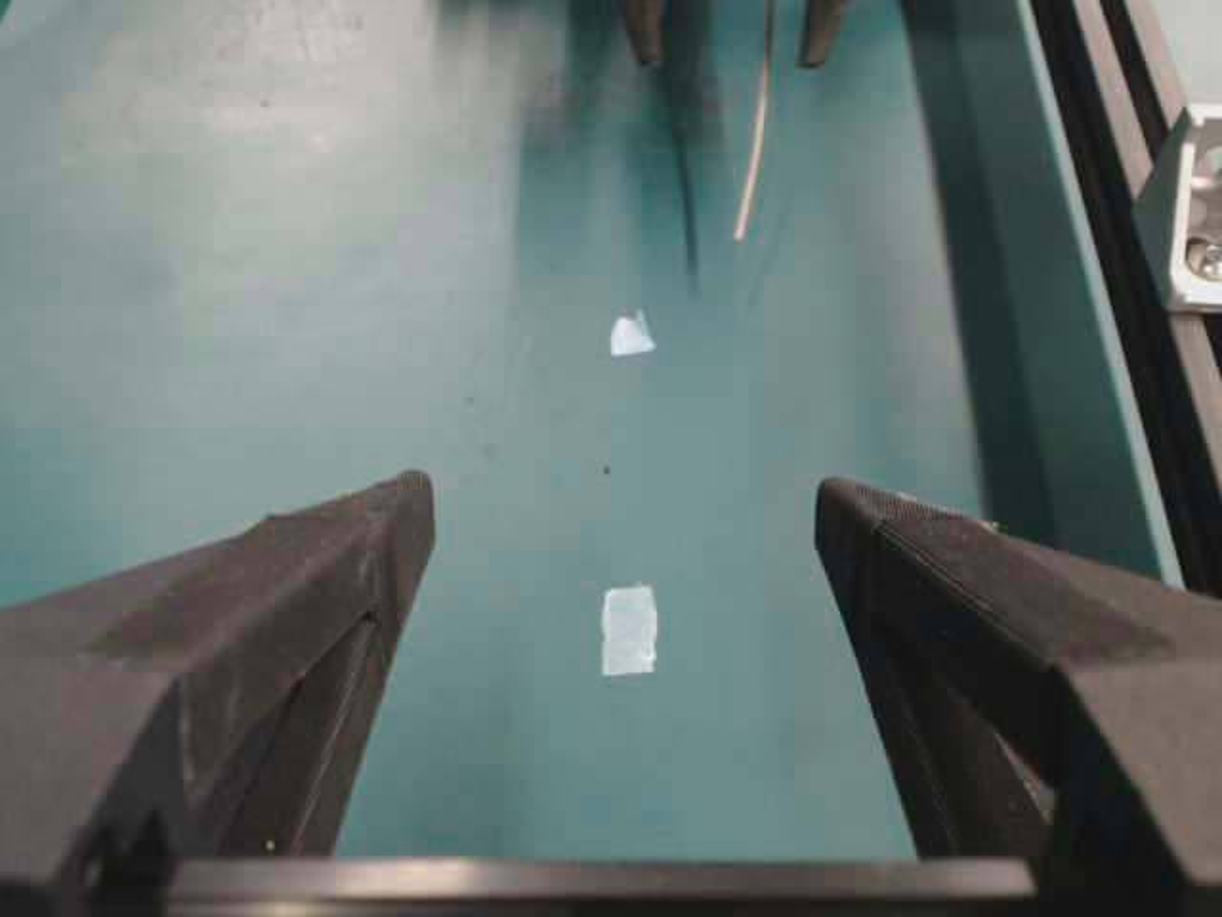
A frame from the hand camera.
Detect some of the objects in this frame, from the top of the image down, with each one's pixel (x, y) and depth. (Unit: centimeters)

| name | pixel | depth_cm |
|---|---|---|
| silver metal bracket | [1179, 211] | 22.6 |
| white tape piece | [629, 335] | 26.8 |
| white tape piece | [629, 616] | 22.9 |

